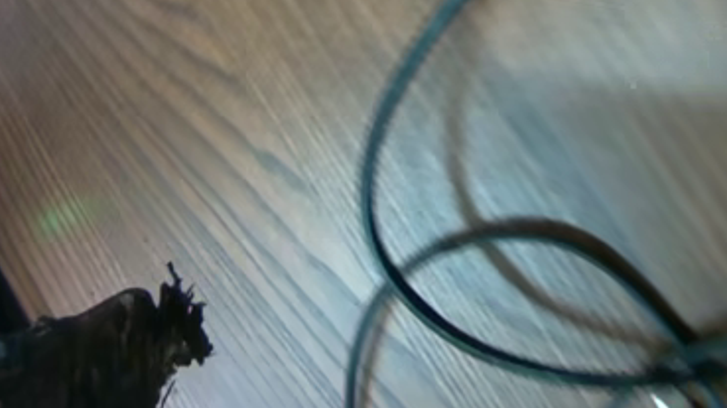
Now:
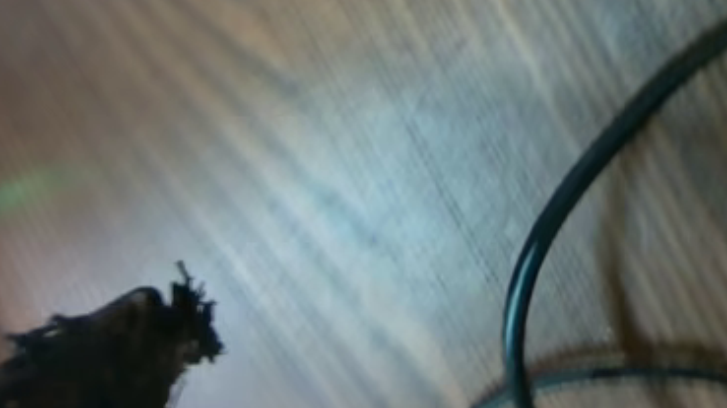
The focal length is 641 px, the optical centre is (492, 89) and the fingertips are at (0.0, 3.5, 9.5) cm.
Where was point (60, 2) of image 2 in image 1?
[75, 46]
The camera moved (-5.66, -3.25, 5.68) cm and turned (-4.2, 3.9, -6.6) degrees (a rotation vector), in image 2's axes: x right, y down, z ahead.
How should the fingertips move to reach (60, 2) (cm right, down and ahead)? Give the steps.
In image 1: (75, 46)
Lens distortion: small
With the camera's turn undone = (75, 46) rotated by (4.2, -3.9, 6.6) degrees = (16, -58)
Parallax in y = -58 − 2 = -60 px
Pixels from centre = -58 − 89 = -147 px
Depth = (focal length × move down − pixels from centre × move ahead) / parallax = (641 × (-3.25) − (-147) × 5.68) / (-60) = (-2083.25 − (-834.96)) / (-60) = -1248.29 / (-60) = 20.8 cm
Right of the camera ≈ -14.2 cm
Down from the camera ≈ -2.8 cm
From the fingertips = (right, down, depth) − fingertips = (-14.2, -2.8, 20.8) − (0.0, 3.5, 9.5) = (-14.2, -6.3, 11.3) cm
Would the fingertips close on that exact spot? no
